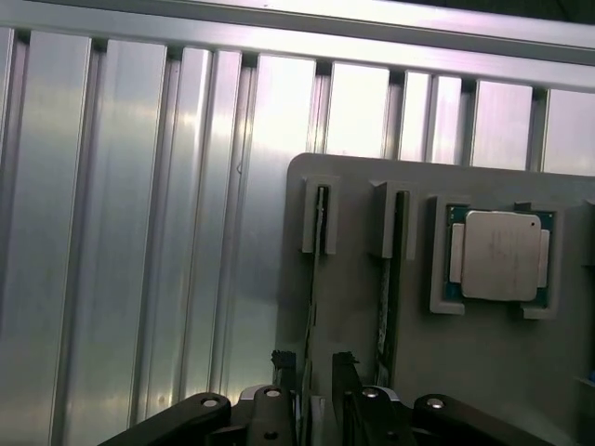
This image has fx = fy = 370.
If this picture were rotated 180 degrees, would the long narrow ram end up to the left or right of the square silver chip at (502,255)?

Right.

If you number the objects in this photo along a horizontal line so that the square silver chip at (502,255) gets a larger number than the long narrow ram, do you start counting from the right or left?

Left.

